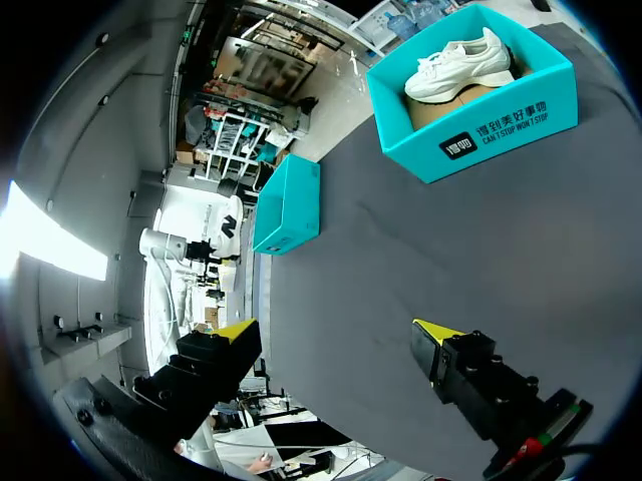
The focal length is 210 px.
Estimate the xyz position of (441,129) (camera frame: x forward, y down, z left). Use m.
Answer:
(0.244, -0.169, -0.152)

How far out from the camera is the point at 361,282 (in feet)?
1.691

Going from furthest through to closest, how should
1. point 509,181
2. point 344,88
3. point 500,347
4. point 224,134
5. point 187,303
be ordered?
point 224,134 → point 344,88 → point 187,303 → point 509,181 → point 500,347

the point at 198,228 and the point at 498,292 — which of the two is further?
the point at 198,228

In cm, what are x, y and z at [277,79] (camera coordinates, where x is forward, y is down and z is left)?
(362.1, -389.3, 138.9)

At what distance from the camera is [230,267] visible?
200.1 cm

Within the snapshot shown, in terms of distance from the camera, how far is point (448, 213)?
0.349m

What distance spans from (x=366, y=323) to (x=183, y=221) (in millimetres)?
4934

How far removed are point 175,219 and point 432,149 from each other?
5166 millimetres

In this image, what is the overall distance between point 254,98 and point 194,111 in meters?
0.997

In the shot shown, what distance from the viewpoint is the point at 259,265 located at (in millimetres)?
1399

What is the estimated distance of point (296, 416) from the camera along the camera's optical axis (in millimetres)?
1801

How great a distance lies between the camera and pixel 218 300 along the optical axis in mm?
3895

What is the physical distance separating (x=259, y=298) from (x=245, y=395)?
1739 millimetres

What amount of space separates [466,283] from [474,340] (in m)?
0.293

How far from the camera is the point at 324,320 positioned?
61.7 cm

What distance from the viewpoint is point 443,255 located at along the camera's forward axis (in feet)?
1.145

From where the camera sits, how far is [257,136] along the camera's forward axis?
3.168 meters

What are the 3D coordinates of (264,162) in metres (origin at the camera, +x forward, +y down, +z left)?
(1.761, -0.777, 0.672)

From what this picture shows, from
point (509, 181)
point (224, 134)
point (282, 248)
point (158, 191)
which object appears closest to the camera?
point (509, 181)

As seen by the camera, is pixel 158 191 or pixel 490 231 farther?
pixel 158 191

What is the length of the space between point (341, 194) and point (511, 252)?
499 mm

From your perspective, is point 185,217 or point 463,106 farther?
point 185,217
